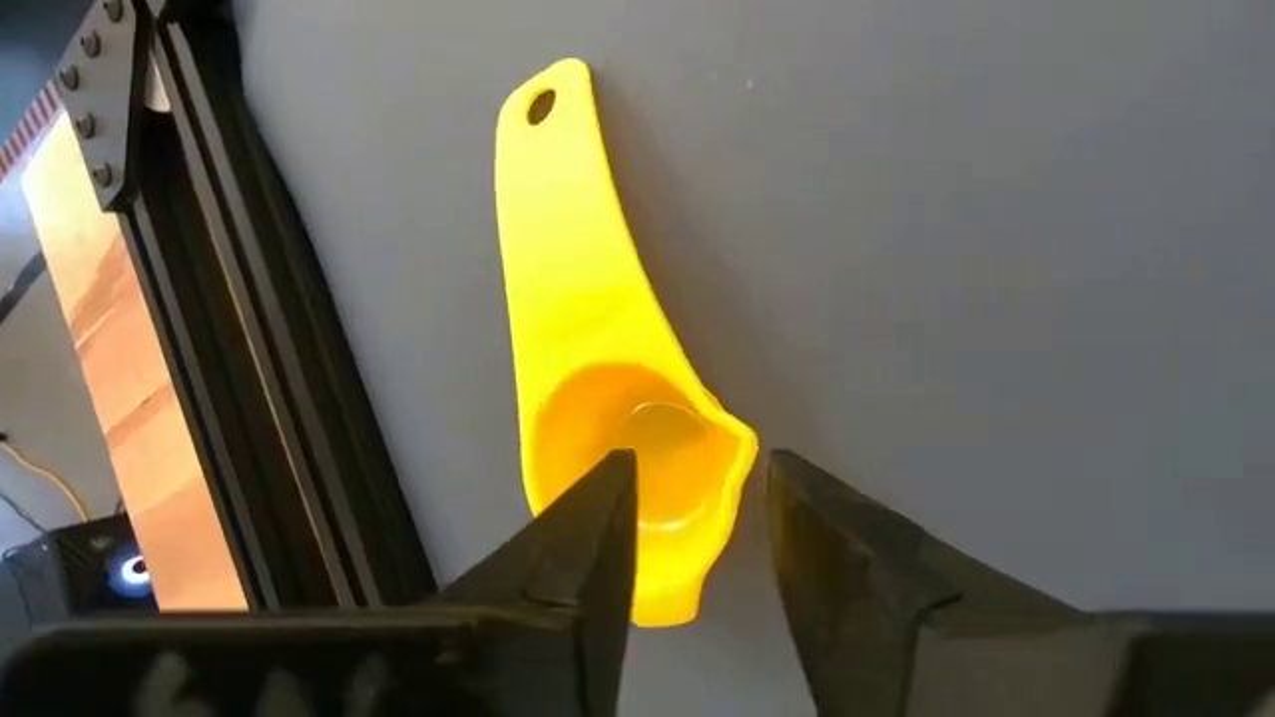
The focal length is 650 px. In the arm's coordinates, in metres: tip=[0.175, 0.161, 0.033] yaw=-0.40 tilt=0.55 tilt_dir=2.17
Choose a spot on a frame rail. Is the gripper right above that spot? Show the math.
Frame rail: pixel (220, 341)
Where the gripper would land: (779, 435)
Gap right in the image ~ -0.220 m
Gap up in the image ~ 0.021 m
Image right, in the arm's axes = (cos(yaw), sin(yaw)) = (cos(-0.40), sin(-0.40)) = (0.921, -0.389)
Image up, in the arm's axes = (-sin(yaw), cos(yaw)) = (0.389, 0.921)
Move = gap right * image right + gap up * image up = -0.220 * (0.921, -0.389) + 0.021 * (0.389, 0.921) = (-0.194, 0.105) m
Target = tip + move = (0.175, 0.161) + (-0.194, 0.105) = (-0.019, 0.266) m
Distance to move = sqrt((-0.194)**2 + 0.105**2) = 0.221 m
Lined up (within 0.02 m)? 0.221 >= 0.02, so no
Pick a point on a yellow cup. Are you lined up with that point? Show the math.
Yellow cup: pixel (596, 379)
Where the gripper would land: (779, 435)
Gap right in the image ~ -0.035 m
Gap up in the image ~ 0.014 m
Image right, in the arm's axes = (cos(yaw), sin(yaw)) = (cos(-0.40), sin(-0.40)) = (0.921, -0.389)
Image up, in the arm's axes = (-sin(yaw), cos(yaw)) = (0.389, 0.921)
Move = gap right * image right + gap up * image up = -0.035 * (0.921, -0.389) + 0.014 * (0.389, 0.921) = (-0.027, 0.027) m
Target = tip + move = (0.175, 0.161) + (-0.027, 0.027) = (0.148, 0.188) m
Distance to move = sqrt((-0.027)**2 + 0.027**2) = 0.038 m
Lined up (within 0.02 m)? 0.038 >= 0.02, so no
